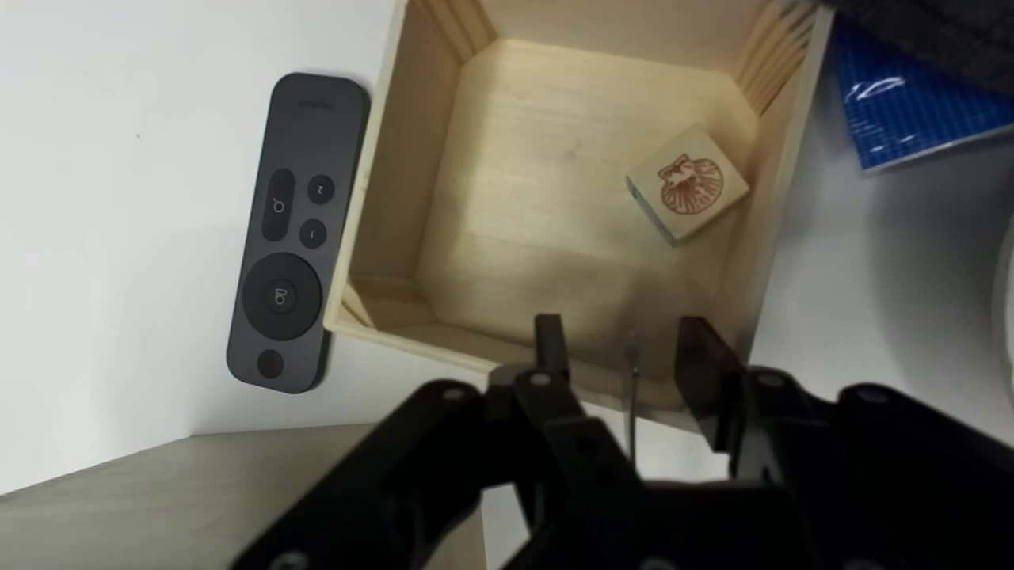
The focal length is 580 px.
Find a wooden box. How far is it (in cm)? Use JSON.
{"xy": [536, 89], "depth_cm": 23.8}
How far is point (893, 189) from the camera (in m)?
0.212
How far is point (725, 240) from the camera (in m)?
0.222
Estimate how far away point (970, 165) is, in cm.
20.7
